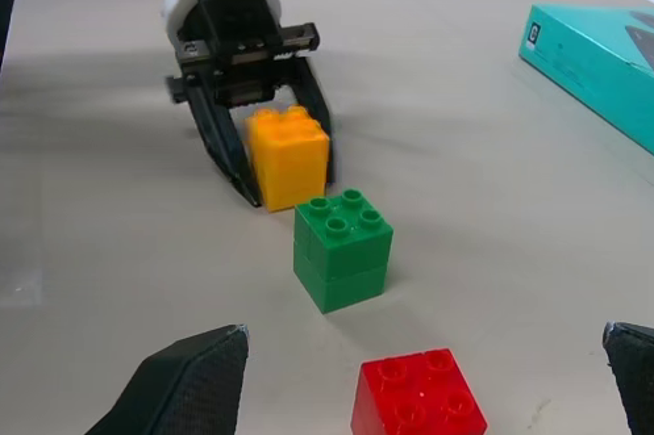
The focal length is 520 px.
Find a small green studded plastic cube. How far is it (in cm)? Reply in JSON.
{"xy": [345, 238], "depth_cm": 20.4}
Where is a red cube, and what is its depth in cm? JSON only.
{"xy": [417, 419], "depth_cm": 14.7}
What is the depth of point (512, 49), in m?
0.482
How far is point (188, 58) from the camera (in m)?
0.255
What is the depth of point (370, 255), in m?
0.213
